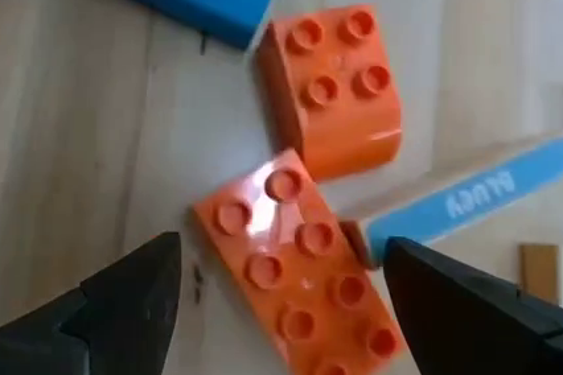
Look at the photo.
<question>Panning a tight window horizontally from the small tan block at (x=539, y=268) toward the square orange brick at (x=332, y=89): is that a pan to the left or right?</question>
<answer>left</answer>
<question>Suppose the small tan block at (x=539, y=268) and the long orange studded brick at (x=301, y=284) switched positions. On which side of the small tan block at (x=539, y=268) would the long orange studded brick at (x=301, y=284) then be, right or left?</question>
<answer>right</answer>
